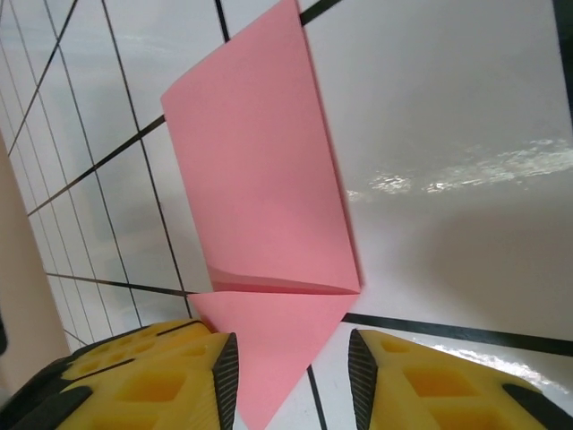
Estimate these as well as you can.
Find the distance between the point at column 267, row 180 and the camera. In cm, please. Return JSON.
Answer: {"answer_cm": 14.0}
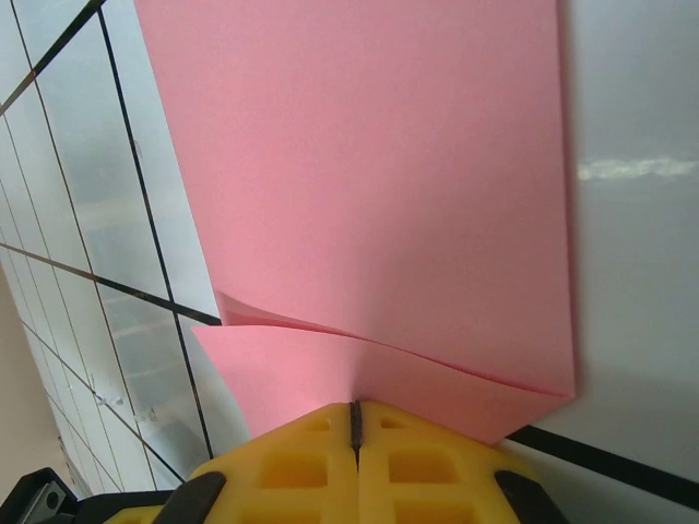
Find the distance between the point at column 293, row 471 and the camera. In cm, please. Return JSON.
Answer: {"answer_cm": 7.2}
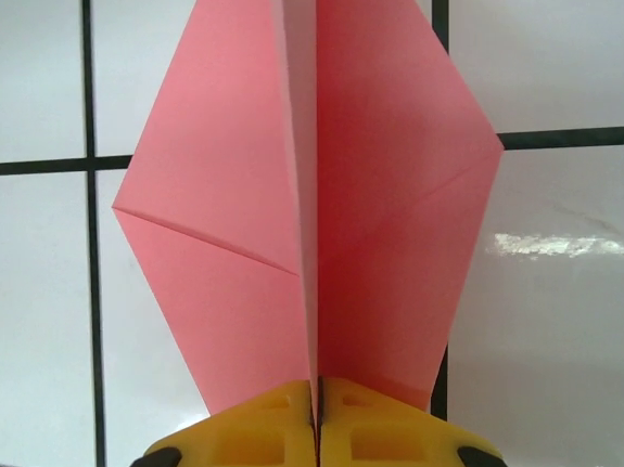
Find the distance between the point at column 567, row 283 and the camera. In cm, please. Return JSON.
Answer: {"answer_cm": 9.7}
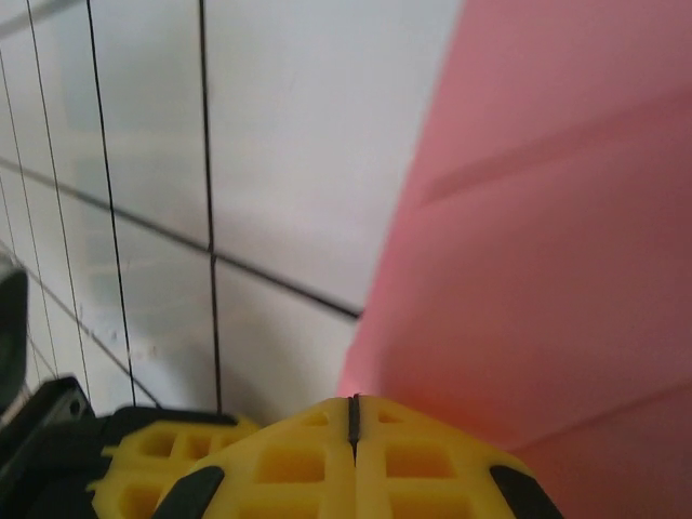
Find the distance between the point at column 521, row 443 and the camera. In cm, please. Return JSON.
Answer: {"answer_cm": 8.7}
